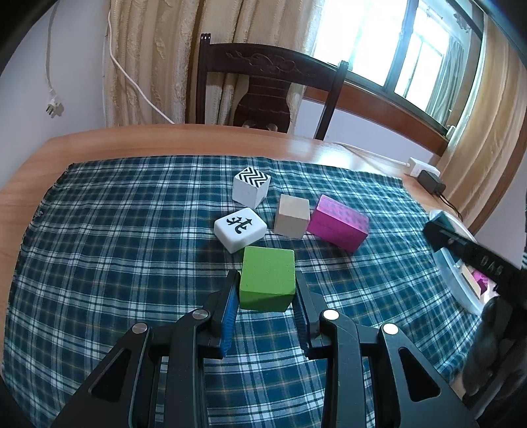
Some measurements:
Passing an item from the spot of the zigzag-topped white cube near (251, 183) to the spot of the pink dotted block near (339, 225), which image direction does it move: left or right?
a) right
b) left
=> a
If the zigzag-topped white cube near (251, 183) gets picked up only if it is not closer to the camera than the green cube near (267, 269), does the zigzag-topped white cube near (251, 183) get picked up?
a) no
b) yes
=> b
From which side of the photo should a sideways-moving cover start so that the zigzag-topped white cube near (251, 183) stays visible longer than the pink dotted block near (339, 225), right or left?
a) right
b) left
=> a
